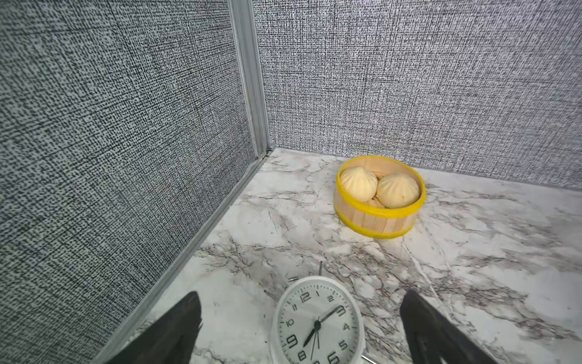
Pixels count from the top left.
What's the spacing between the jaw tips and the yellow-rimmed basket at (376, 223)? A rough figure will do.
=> Roughly 0.29 meters
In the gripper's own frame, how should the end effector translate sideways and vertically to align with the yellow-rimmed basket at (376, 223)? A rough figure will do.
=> 0.14 meters right, then 0.12 meters down
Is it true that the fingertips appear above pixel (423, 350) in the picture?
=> Yes
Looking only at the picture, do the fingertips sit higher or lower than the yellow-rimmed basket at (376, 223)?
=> Lower
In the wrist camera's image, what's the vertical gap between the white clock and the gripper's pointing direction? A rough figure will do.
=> 0.15 meters down
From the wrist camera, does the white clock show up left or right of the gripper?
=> Right
